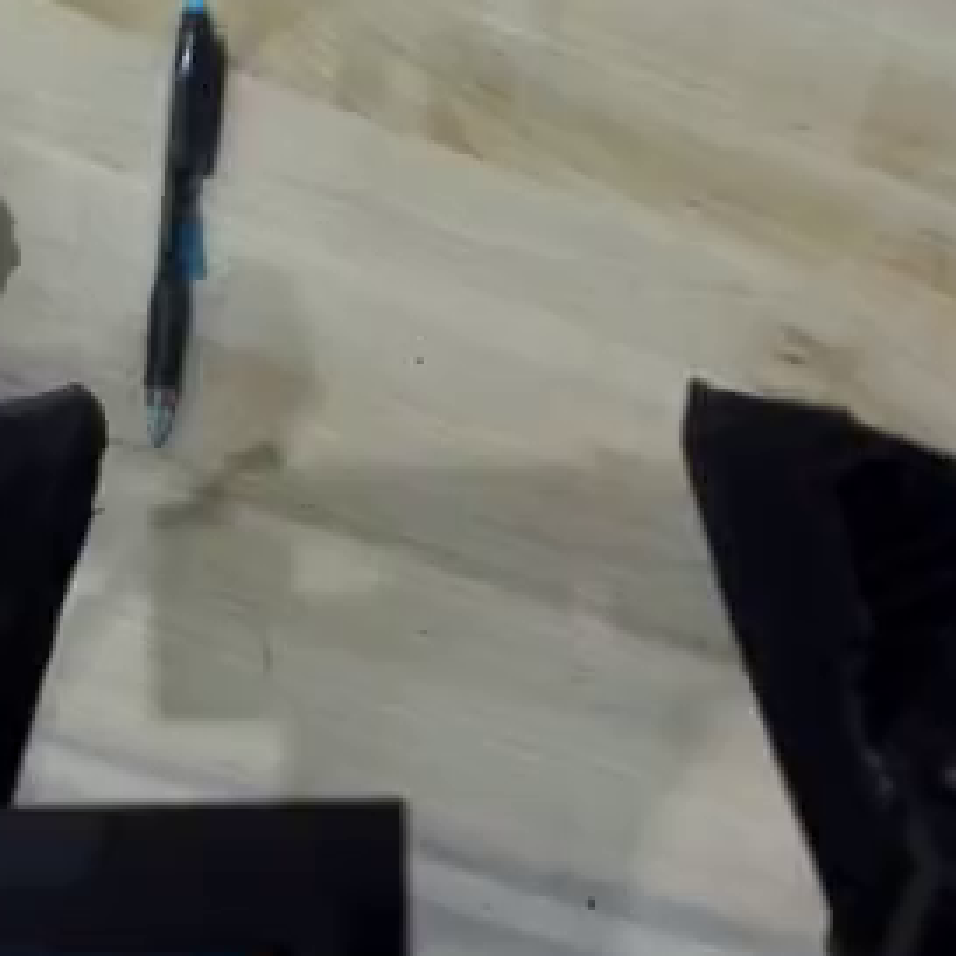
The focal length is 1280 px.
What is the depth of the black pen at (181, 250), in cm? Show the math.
Real size ≈ 14.4 cm
Opposite edges: (161, 443), (206, 11)
Size in pixels = sqrt((206 - 161)^2 + (443 - 11)^2) = 434 px
Depth = focal length * real size / size in pixels = 1280 * 14.4 / 434 = 42.5 cm
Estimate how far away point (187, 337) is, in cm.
41.9
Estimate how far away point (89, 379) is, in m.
0.414
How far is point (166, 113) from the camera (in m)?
0.428
